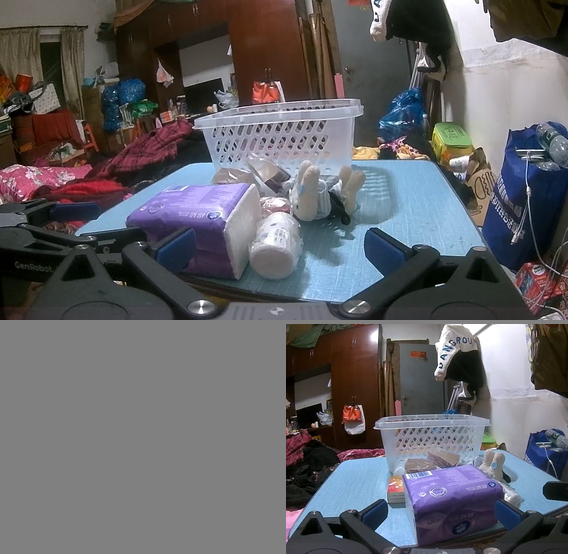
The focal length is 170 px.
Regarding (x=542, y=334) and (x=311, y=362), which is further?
(x=311, y=362)

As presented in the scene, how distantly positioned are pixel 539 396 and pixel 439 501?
95.7cm

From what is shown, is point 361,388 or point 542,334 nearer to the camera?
point 542,334

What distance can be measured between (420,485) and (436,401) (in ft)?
9.09

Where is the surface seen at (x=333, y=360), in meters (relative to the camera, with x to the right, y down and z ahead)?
(-1.454, -1.251, 2.140)

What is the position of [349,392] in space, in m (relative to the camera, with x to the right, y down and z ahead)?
(-1.166, -0.720, 2.302)

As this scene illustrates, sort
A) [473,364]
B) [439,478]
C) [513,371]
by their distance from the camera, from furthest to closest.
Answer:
[473,364]
[513,371]
[439,478]

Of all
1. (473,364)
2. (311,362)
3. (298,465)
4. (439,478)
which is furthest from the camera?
(311,362)

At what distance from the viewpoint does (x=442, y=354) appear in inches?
51.95

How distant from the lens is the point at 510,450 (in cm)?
114.8

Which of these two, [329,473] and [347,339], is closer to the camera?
[329,473]

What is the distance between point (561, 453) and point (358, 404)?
2474 millimetres

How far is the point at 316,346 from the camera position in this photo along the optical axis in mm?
2013

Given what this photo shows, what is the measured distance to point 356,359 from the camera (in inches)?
87.26

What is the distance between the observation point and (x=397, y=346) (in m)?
2.63

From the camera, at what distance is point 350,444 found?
2.44 meters

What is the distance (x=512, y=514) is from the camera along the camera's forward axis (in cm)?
9.7

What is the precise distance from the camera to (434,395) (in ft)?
9.36

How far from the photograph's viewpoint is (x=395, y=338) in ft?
8.90

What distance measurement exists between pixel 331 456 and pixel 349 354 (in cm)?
173.6

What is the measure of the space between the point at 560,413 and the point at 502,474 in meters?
0.68

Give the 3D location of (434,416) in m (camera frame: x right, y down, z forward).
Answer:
(0.026, -0.073, 0.559)

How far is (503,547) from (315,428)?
292.1 centimetres
